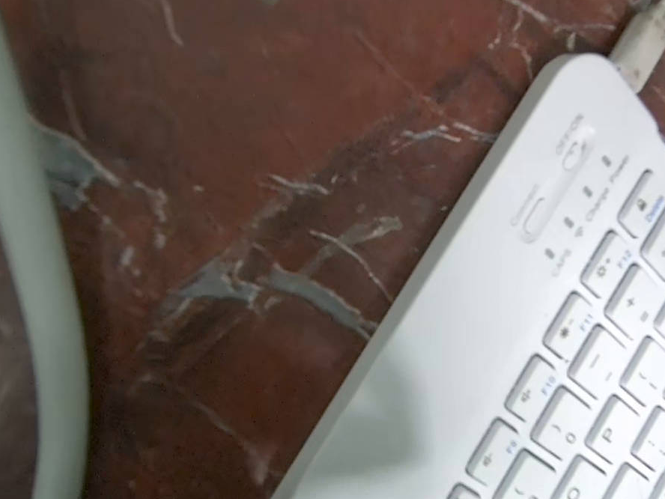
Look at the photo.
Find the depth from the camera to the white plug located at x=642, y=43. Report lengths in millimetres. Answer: 113 millimetres
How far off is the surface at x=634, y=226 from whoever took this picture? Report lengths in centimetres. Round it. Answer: 12 centimetres
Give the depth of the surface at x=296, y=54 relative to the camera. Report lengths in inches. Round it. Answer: 4 inches
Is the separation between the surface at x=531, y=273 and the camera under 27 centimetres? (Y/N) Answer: Y
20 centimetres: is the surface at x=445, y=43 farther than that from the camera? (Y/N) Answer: N
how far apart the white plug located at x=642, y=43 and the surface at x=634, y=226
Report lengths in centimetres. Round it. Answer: 4 centimetres
